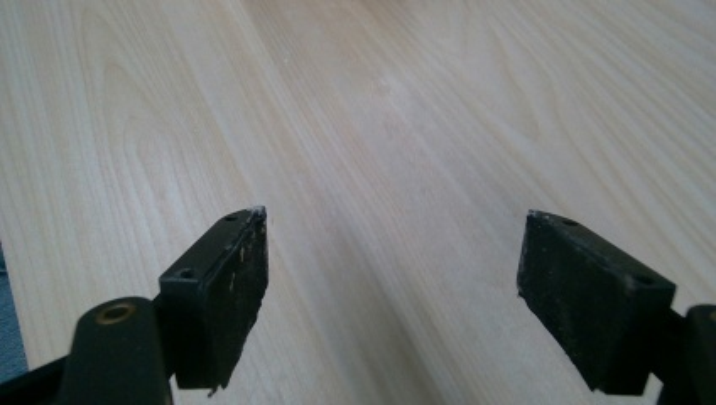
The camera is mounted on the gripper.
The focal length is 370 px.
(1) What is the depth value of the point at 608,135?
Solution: Roughly 17.9 cm from the viewpoint.
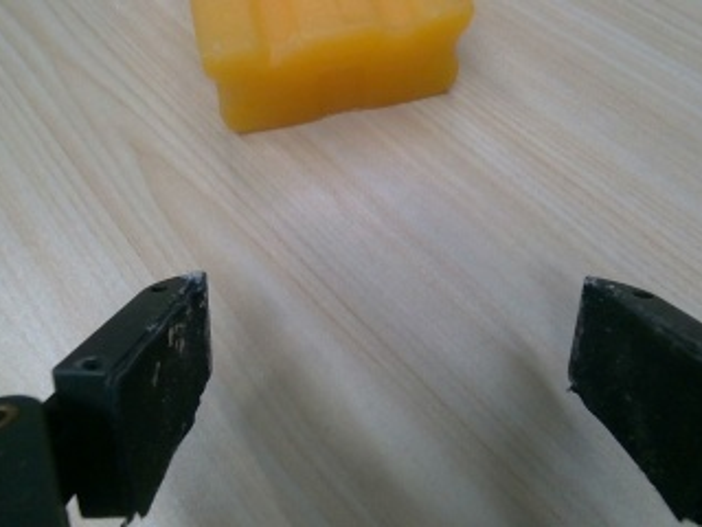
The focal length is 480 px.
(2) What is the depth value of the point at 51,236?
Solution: Roughly 13.1 cm from the viewpoint.
